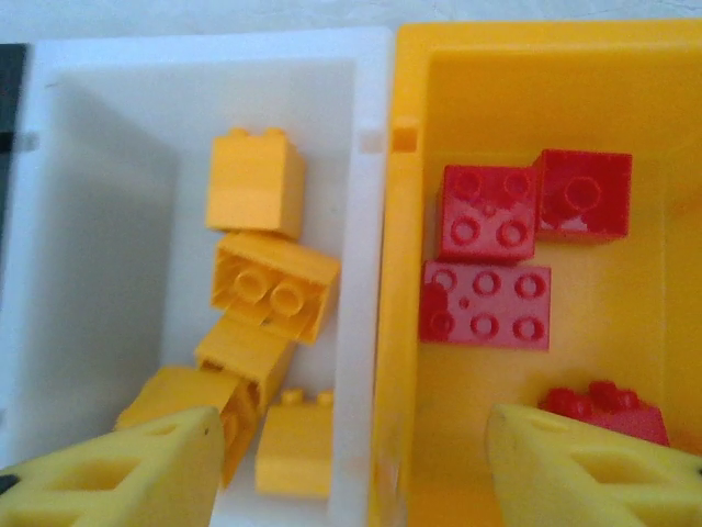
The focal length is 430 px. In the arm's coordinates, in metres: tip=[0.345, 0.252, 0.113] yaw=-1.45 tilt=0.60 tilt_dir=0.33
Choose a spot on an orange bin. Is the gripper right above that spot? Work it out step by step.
Orange bin: pixel (472, 395)
Spot straight below the gripper: (364, 408)
Gap right in the image ~ 0.037 m
Gap up in the image ~ -0.009 m (measured parallel to the ground, though from here the point appears above the landing spot)
Image right, in the arm's axes = (cos(yaw), sin(yaw)) = (cos(-1.45), sin(-1.45)) = (0.121, -0.993)
Image up, in the arm's axes = (-sin(yaw), cos(yaw)) = (0.993, 0.121)
Move = gap right * image right + gap up * image up = 0.037 * (0.121, -0.993) + (-0.009) * (0.993, 0.121) = (-0.004, -0.038) m
Goal = tip + move = (0.345, 0.252) + (-0.004, -0.038) = (0.341, 0.214) m
Distance to move = sqrt((-0.004)**2 + (-0.038)**2) = 0.038 m
Lined up (within 0.02 m)? 0.038 >= 0.02, so no
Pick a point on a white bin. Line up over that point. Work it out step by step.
White bin: pixel (368, 275)
Spot straight below the gripper: (364, 408)
Gap right in the image ~ 0.001 m
Gap up in the image ~ 0.035 m
Image right, in the arm's axes = (cos(yaw), sin(yaw)) = (cos(-1.45), sin(-1.45)) = (0.121, -0.993)
Image up, in the arm's axes = (-sin(yaw), cos(yaw)) = (0.993, 0.121)
Move = gap right * image right + gap up * image up = 0.001 * (0.121, -0.993) + 0.035 * (0.993, 0.121) = (0.035, 0.003) m
Goal = tip + move = (0.345, 0.252) + (0.035, 0.003) = (0.380, 0.255) m
Distance to move = sqrt(0.035**2 + 0.003**2) = 0.035 m
Lined up before moving (within 0.02 m)? 0.035 >= 0.02, so no
